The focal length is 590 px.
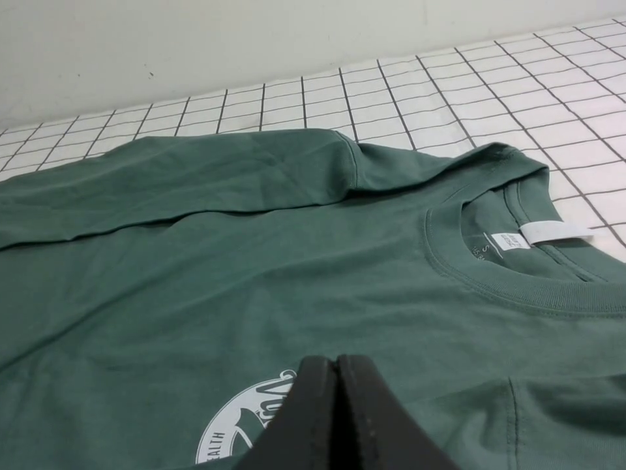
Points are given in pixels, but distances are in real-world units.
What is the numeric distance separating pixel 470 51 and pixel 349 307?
1.520ft

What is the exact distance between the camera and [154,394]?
0.327 meters

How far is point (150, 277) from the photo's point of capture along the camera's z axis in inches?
16.09

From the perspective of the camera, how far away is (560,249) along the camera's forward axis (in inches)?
14.41

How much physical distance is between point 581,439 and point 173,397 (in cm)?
20.4

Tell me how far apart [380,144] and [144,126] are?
29.7 centimetres

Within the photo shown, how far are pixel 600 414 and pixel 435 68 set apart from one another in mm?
493

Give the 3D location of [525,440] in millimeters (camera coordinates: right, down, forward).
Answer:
(95, 92, 263)

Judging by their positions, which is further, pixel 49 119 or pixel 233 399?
pixel 49 119

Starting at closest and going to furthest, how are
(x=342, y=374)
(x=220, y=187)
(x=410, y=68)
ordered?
(x=342, y=374) → (x=220, y=187) → (x=410, y=68)

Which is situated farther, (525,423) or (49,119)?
(49,119)

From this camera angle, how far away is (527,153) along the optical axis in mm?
474

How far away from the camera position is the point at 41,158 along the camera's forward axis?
656 mm

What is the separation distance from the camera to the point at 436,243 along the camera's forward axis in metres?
0.394

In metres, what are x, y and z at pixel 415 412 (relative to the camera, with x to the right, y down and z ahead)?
(0.049, 0.085, 0.282)

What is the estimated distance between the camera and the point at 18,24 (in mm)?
710

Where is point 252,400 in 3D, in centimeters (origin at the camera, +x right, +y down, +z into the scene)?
(-3.2, 8.7, 31.0)

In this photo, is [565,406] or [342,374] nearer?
[342,374]

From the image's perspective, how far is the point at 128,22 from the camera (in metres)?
0.712

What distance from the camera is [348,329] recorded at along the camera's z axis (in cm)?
34.1

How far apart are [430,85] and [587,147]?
213 millimetres

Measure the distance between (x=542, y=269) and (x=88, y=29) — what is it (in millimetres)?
604

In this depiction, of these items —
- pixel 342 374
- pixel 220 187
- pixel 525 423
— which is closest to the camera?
pixel 342 374
